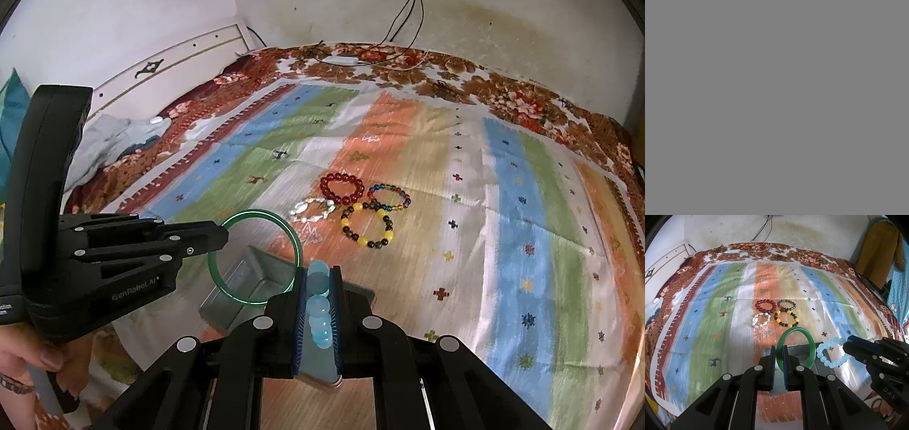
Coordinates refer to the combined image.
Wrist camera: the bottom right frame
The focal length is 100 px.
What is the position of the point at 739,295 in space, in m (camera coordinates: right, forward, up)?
(-0.155, 0.363, 0.110)

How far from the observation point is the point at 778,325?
310 mm

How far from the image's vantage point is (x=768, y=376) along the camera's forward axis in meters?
0.072

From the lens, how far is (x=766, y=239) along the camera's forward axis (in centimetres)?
73.1

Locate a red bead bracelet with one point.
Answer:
[766,306]

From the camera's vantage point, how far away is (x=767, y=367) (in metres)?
0.081

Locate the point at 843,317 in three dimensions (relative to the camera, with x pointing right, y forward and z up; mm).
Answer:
(297, 393, 27)

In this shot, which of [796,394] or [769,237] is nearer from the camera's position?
[796,394]

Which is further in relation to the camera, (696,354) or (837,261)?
(837,261)

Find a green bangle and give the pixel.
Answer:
(812, 345)

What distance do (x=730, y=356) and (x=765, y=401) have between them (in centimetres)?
13.4

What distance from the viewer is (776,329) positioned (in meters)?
0.300

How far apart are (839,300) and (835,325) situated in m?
0.206

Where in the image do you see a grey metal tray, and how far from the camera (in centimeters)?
(798, 349), 21.7 centimeters

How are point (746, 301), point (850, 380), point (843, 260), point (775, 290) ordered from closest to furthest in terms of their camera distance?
point (850, 380) → point (746, 301) → point (775, 290) → point (843, 260)

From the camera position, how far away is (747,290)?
0.389m

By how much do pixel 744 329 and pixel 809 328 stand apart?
20.1 cm

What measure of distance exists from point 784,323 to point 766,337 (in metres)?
0.073

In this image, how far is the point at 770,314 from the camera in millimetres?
333

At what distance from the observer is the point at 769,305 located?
0.357 m
